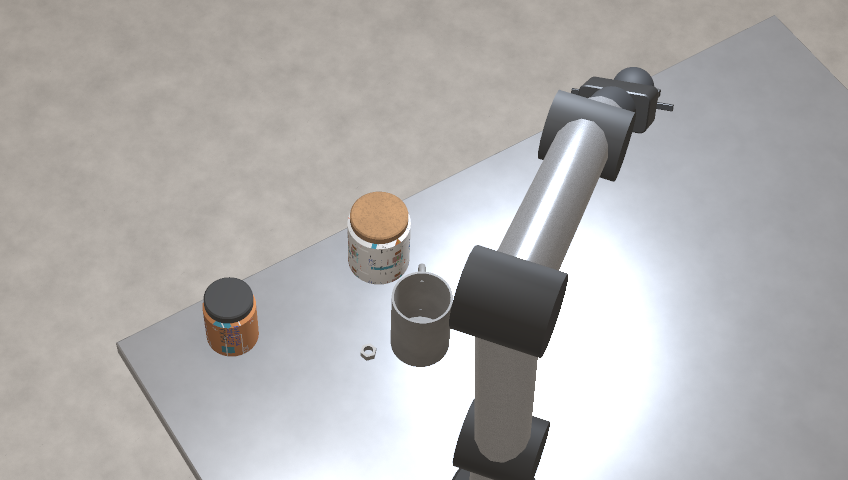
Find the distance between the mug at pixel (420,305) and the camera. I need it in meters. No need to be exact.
The depth is 2.3m.
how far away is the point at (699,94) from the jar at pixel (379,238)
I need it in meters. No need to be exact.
0.6m or so.
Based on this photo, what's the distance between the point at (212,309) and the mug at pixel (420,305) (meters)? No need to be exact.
About 0.3m.
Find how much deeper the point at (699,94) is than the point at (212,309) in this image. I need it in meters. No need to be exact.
by 0.4m
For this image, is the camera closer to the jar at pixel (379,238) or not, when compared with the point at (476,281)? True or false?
false
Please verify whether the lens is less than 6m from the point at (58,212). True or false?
true
